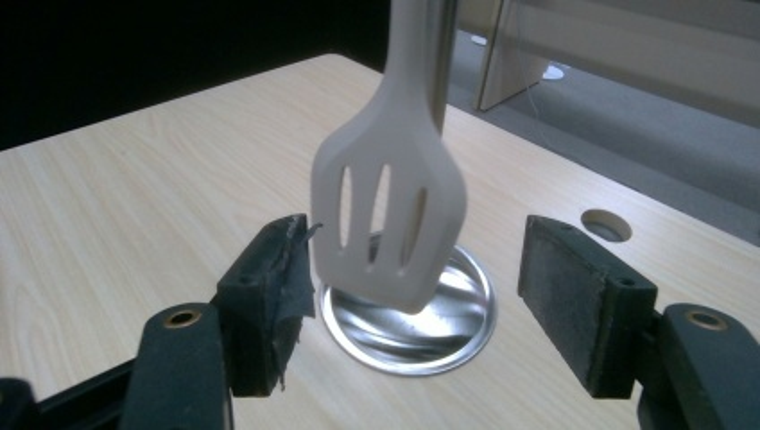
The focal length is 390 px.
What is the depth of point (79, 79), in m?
0.599
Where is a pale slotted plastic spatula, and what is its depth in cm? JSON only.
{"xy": [389, 215], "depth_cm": 18.5}
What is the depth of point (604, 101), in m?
2.347
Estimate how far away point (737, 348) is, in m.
0.058
